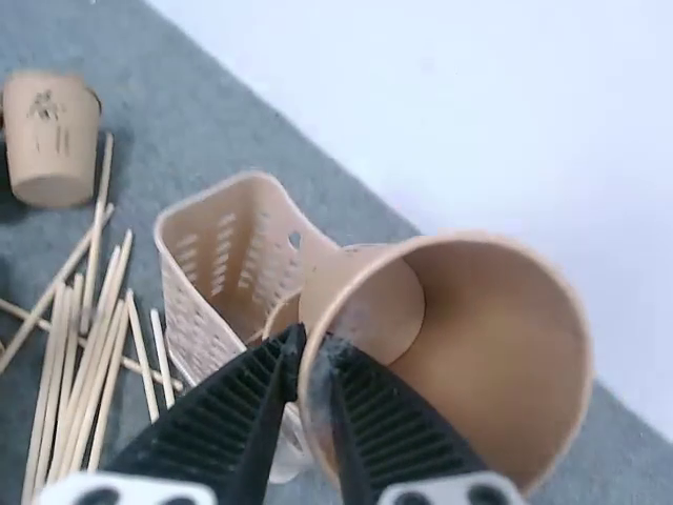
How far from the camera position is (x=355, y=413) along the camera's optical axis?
0.10 meters

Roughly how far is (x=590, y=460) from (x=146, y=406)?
1.332ft

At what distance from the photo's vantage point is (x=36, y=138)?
0.40 metres

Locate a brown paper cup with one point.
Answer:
(464,337)

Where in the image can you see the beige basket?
[206, 259]

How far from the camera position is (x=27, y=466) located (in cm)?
31.4

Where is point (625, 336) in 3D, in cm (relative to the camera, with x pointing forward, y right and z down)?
(48.6, 28.5, 8.4)

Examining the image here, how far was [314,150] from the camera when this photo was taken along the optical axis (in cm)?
56.4

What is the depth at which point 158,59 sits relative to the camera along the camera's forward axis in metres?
0.56

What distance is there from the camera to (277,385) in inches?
4.31

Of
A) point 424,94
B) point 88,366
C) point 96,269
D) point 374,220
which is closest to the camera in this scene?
point 88,366

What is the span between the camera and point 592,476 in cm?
44.9

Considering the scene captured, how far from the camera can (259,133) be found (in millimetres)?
546

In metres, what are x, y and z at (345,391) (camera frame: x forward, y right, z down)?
(0.106, 0.000, 0.031)

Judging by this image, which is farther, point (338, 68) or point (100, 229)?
point (338, 68)

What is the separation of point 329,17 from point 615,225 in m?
0.34

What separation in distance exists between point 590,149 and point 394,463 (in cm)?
40.0

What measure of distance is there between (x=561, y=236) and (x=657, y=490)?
26.7 cm

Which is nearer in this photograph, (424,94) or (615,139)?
(615,139)
